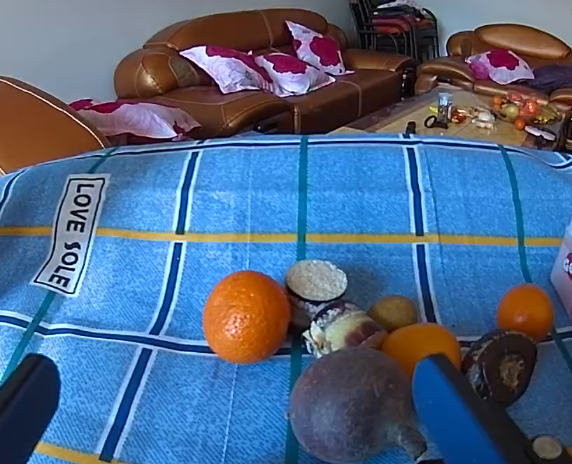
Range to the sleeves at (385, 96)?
I don't see any sleeves in this image.

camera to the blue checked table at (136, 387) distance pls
19.2 cm

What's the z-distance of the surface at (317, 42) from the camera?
285.6 cm

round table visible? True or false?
false

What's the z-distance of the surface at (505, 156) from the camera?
29.7 cm

